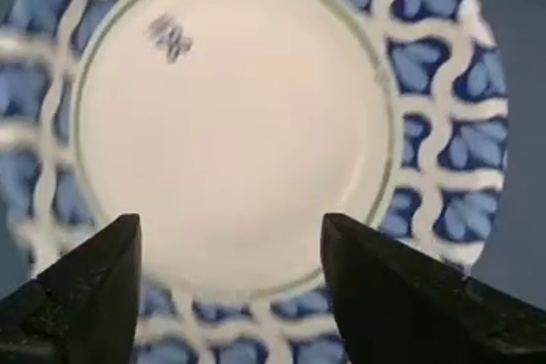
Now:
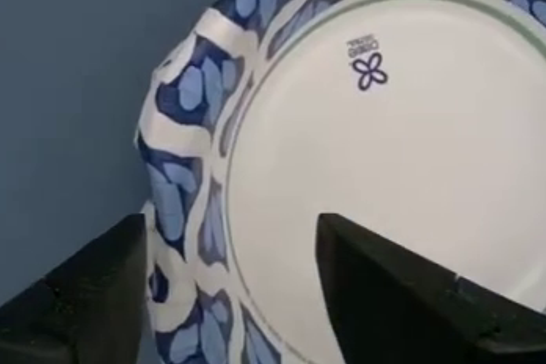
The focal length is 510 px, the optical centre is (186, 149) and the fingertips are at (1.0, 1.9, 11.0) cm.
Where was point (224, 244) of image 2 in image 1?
[89, 210]
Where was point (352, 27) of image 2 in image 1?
[146, 12]
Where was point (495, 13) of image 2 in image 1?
out of view
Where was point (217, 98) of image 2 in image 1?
[30, 99]
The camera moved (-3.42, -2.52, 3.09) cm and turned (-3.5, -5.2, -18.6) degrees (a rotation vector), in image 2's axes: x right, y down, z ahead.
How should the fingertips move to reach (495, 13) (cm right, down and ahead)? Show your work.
In image 1: out of view, so can't triangulate
Depth ≈ 15.1 cm
Right of the camera = (x - centre x) × depth / focal length = (495 - 186) × 15.1 / 510 = 9.1 cm
Down from the camera = (y - centre y) × depth / focal length = (13 - 149) × 15.1 / 510 = -4.0 cm
Offset = (right, down, depth) - fingertips = (9.1, -4.0, 15.1) - (1.0, 1.9, 11.0) = (8.1, -5.9, 4.1) cm
Between the fingers? no
